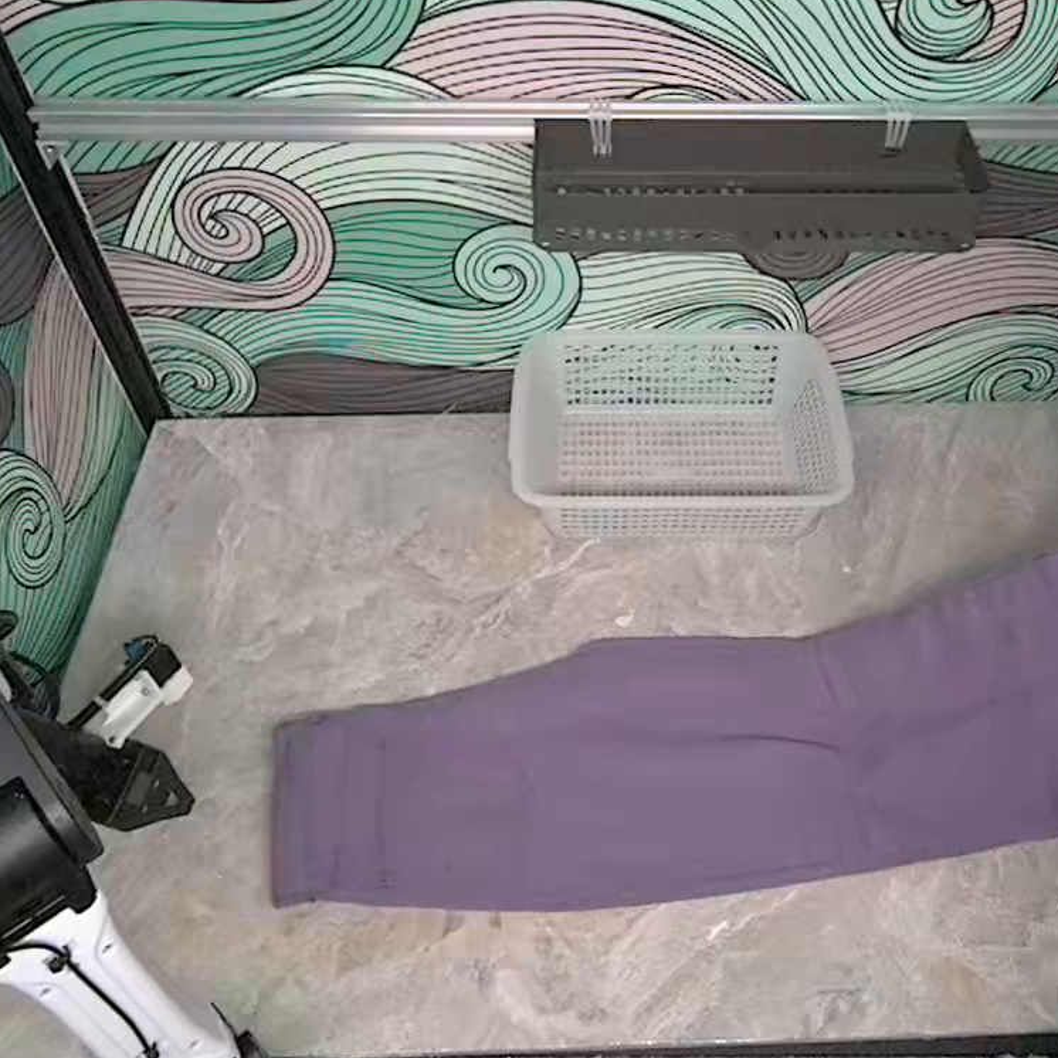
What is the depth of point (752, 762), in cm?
92.2
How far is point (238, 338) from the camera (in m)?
1.193
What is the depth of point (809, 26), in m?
0.920
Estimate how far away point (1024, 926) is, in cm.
85.4
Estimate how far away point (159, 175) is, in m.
1.035
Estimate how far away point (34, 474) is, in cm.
102.8
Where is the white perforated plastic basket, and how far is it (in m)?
(610, 433), 1.219 m
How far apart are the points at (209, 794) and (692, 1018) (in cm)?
46.5
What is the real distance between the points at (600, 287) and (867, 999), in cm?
74.0
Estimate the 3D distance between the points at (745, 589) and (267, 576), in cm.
50.6
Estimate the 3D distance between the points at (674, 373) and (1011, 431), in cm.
40.6
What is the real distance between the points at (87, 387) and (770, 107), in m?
0.780
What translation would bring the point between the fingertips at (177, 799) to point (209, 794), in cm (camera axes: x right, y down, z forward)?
2.0, 0.2, 2.1
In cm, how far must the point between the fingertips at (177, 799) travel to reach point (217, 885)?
8.3
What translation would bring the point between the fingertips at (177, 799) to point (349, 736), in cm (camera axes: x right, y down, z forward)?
14.1, -4.5, 4.3
